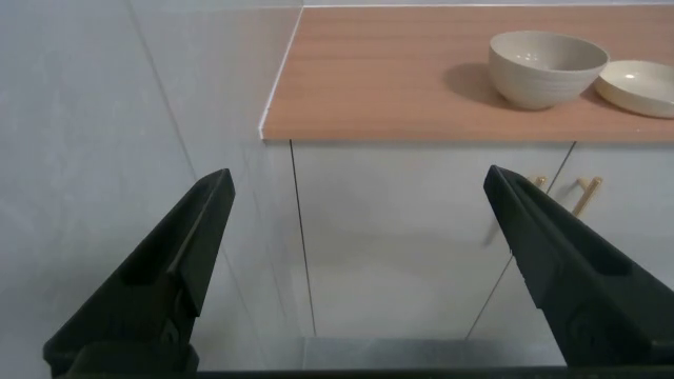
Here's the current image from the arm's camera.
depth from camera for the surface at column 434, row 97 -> 0.527 meters
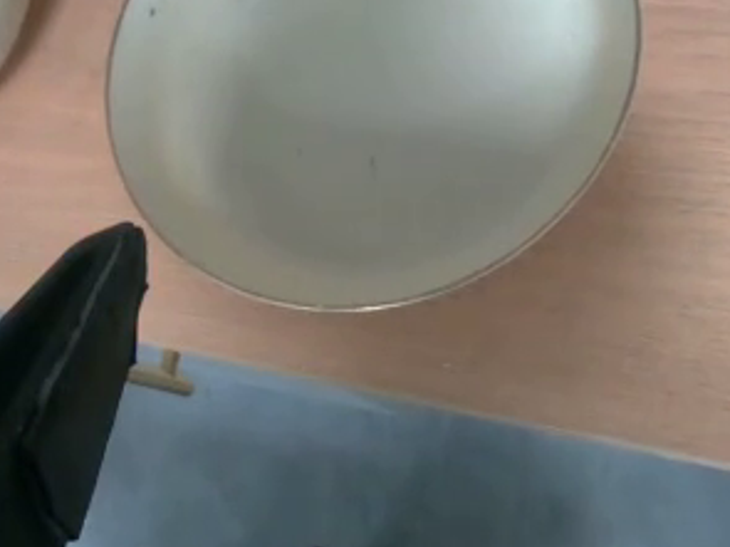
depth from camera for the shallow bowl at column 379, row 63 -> 0.250 meters
